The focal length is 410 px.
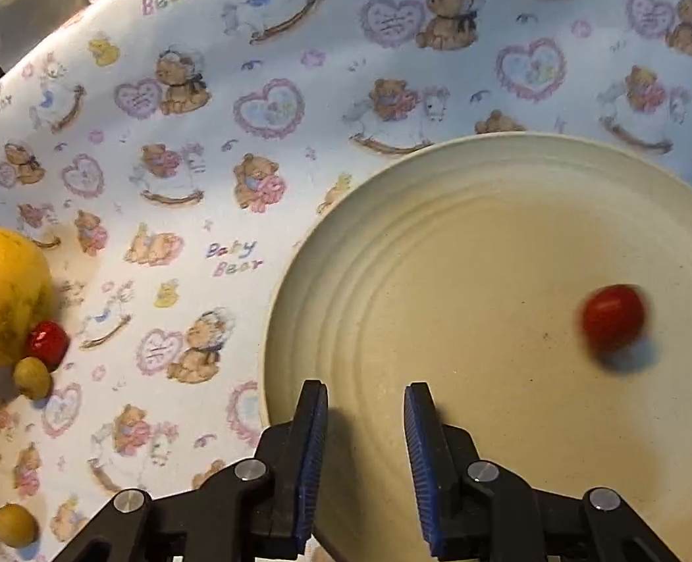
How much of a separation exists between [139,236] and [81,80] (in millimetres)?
108

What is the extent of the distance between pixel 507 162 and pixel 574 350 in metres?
0.086

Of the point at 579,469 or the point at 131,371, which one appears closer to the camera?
the point at 579,469

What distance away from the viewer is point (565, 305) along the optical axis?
13.7 centimetres

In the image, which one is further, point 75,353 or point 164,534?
point 75,353

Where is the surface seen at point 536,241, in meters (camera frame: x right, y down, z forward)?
(0.077, -0.016, 0.150)

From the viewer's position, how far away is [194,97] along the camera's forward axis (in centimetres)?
18.0

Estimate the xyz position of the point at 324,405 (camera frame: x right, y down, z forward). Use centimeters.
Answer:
(-0.6, 3.5, 11.0)

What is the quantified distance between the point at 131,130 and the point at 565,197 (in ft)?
0.727

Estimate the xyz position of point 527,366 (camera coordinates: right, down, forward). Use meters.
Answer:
(0.063, 0.030, 0.129)

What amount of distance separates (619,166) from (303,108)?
15.4cm

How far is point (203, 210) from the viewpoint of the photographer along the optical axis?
0.227 metres

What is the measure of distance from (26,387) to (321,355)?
0.579ft

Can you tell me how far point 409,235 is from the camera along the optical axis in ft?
0.532

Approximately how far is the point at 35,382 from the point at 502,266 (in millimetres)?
243

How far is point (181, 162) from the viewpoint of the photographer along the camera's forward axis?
21.0 centimetres

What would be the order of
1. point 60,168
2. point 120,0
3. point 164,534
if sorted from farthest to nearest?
point 60,168 > point 120,0 > point 164,534

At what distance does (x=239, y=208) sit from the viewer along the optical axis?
22.3 cm

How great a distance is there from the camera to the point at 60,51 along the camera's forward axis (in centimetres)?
14.6

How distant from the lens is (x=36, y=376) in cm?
17.2

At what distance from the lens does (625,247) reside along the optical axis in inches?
5.48

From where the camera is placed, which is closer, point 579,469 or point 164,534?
point 164,534

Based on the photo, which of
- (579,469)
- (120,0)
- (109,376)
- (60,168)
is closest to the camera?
(579,469)
